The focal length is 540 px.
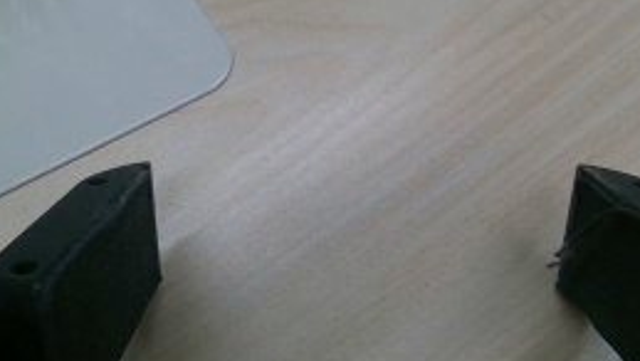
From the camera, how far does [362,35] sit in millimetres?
132

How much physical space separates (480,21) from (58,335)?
11.6 centimetres

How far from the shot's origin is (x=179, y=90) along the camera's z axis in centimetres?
12.5

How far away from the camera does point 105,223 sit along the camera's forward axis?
0.072 metres

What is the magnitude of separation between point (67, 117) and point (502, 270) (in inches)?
3.92

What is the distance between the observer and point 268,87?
12.5cm

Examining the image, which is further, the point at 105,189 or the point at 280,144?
the point at 280,144

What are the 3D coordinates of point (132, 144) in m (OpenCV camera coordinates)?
(-0.042, -0.008, 0.118)

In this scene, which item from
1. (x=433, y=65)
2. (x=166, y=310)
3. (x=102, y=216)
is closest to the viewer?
(x=102, y=216)

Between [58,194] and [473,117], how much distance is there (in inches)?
3.62

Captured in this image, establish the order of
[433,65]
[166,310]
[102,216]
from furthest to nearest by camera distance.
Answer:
[433,65] > [166,310] > [102,216]

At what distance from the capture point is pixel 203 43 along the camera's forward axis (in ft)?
0.430

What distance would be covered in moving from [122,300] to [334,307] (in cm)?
4.0

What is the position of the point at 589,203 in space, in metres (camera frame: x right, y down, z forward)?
(0.042, 0.004, 0.084)

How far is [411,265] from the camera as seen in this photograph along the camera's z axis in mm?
105

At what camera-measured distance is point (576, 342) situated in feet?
0.323

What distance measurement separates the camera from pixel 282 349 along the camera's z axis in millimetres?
98

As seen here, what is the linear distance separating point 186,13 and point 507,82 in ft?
0.266

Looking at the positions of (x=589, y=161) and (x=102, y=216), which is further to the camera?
(x=589, y=161)

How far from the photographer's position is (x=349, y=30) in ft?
0.435

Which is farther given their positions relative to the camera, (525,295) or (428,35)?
(428,35)

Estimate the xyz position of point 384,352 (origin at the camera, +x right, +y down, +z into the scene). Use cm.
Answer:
(1.2, 3.1, 9.8)

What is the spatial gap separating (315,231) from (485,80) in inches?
2.16
